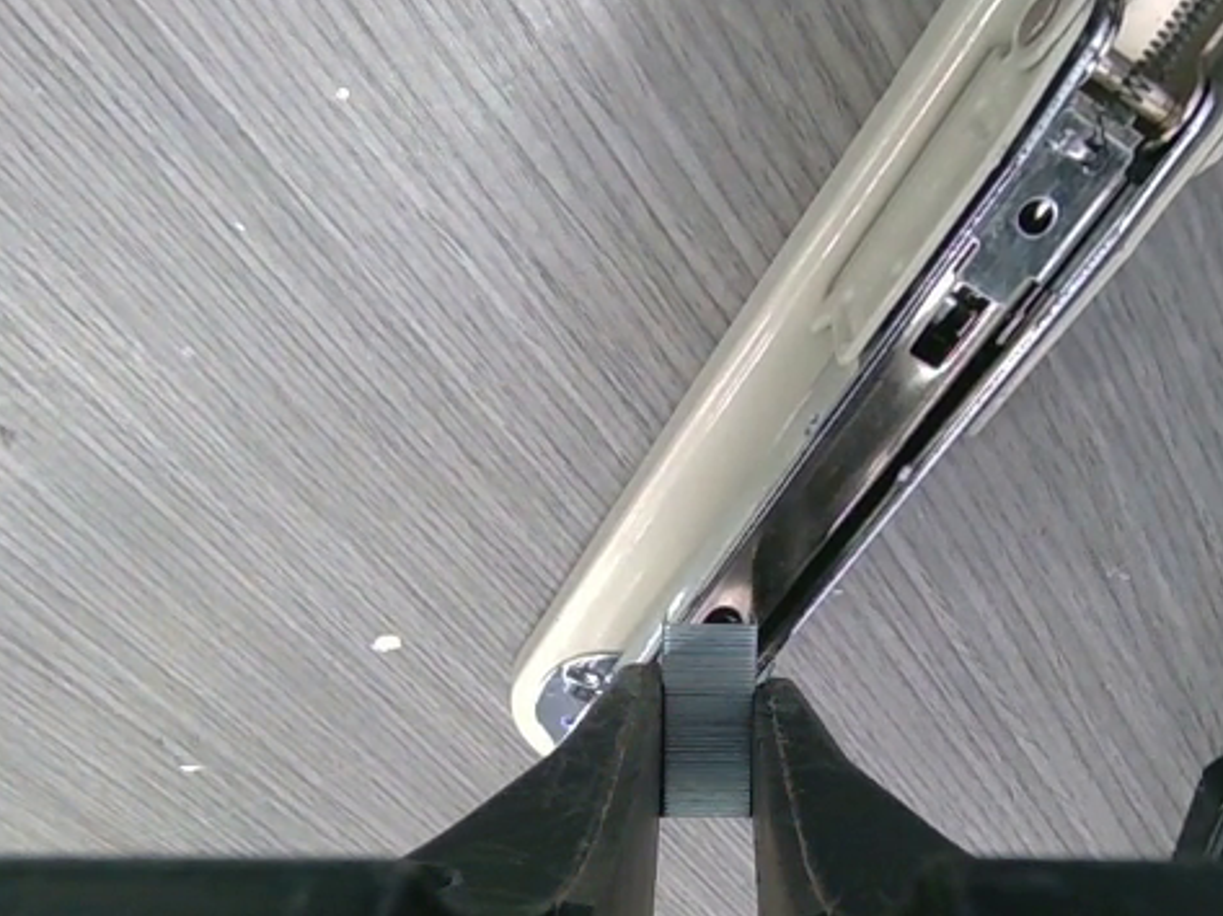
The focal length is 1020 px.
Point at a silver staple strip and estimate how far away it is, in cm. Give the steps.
Pixel: (707, 661)
Edges: (709, 624), (709, 816)
Apparent span = 816 - 624 = 192 px
Real span ≈ 2.5 cm
Depth = focal length * real span / apparent span = 1020 * 2.5 / 192 = 13.3 cm
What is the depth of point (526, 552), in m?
0.175
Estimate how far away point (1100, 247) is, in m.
0.123
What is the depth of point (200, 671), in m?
0.196
